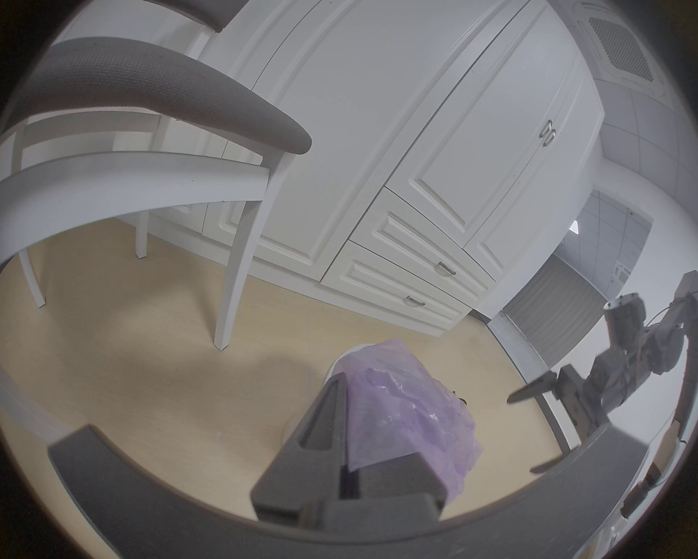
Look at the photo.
- pixel (292, 337) z-depth: 19.9 in
- farther from camera (pixel (486, 338) vs pixel (269, 119)): pixel (486, 338)
- foreground pick, pixel (473, 340) vs pixel (319, 338): pixel (319, 338)
- sensor-to-pixel (174, 304) distance: 13.9 in
